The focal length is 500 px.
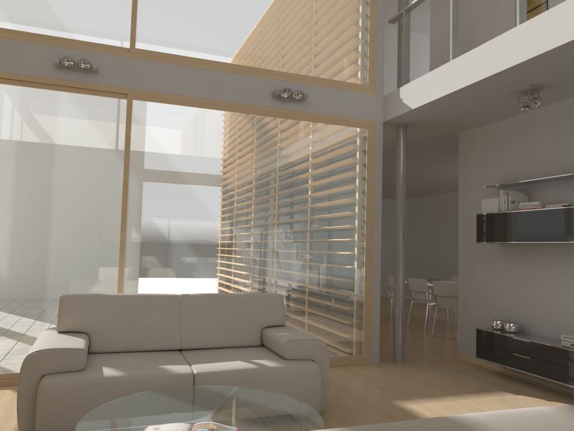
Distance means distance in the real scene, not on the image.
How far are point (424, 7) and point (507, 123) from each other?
404cm

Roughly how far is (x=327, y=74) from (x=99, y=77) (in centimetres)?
235

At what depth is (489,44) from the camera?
4122 millimetres

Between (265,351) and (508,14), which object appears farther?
(508,14)

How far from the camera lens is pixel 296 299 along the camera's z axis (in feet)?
17.0

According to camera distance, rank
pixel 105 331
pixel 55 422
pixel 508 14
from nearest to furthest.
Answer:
1. pixel 55 422
2. pixel 105 331
3. pixel 508 14

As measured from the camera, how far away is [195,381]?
10.6 feet

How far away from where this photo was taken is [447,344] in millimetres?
6766

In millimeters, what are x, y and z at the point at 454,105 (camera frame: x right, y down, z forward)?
(1667, -1094, 4936)

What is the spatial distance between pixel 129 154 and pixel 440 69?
10.0ft

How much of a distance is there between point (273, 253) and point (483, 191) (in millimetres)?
2515

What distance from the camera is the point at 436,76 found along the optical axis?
477cm

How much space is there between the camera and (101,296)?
3.79m

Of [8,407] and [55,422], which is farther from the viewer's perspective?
[8,407]

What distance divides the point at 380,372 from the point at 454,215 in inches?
298

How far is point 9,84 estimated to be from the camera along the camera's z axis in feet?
14.4

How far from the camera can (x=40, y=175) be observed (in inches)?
174

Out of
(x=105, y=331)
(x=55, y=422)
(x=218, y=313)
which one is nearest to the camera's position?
(x=55, y=422)

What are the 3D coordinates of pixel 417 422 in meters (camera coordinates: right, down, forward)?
(0.29, 0.47, 1.12)

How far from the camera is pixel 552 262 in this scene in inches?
186

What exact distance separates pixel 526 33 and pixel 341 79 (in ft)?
6.97

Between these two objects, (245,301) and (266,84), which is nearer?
(245,301)

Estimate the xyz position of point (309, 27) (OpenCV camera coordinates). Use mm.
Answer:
(247, -2045, 5406)
